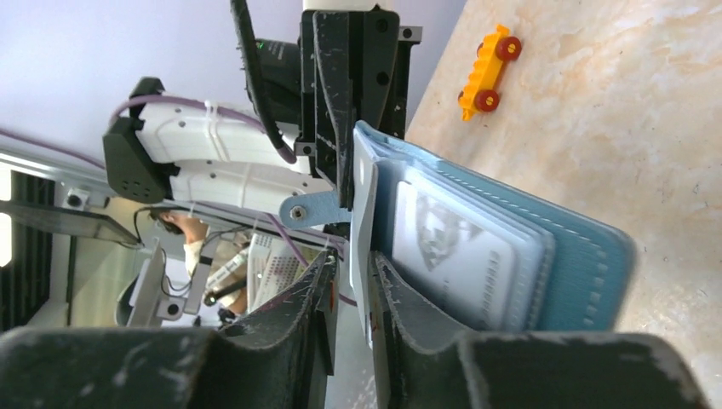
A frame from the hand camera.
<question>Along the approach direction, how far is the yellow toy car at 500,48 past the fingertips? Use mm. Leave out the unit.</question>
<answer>347</answer>
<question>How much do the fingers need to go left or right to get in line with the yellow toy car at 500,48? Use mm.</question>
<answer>171 right</answer>
